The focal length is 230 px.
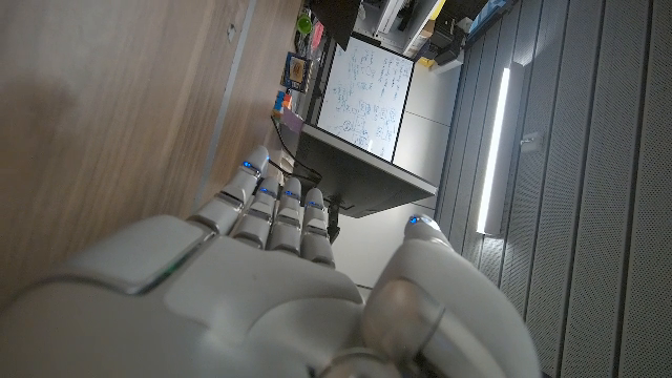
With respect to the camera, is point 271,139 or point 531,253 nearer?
point 271,139

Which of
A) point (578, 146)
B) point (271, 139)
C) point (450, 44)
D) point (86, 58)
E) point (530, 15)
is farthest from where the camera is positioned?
point (450, 44)

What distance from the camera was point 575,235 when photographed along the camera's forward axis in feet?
3.849

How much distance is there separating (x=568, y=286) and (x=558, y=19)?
1513 mm

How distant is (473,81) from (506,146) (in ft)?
3.024

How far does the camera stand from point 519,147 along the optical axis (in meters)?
1.584

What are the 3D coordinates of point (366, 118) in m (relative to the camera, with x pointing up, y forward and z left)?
(0.660, 2.167, -0.331)

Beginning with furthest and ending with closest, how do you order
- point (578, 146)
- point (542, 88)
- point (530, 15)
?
point (530, 15)
point (542, 88)
point (578, 146)

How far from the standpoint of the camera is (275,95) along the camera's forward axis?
1.715 feet

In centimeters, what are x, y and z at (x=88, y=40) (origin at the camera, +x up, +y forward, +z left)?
(6.5, 10.6, 11.0)

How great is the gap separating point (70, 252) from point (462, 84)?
291.4 centimetres

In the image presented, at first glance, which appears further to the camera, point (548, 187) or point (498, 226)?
point (498, 226)

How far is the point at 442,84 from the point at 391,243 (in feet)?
5.378

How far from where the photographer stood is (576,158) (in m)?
1.234

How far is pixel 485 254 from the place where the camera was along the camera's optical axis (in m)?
1.694

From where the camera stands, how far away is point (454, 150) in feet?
7.606

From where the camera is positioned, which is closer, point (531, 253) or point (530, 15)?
point (531, 253)

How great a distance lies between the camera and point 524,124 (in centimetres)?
157.5

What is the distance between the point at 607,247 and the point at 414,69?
2028mm

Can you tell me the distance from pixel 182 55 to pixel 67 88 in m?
0.089

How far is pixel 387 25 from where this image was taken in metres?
2.138

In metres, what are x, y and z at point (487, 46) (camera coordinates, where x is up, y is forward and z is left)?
(1.252, 2.131, -1.431)

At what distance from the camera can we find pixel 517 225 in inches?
59.04
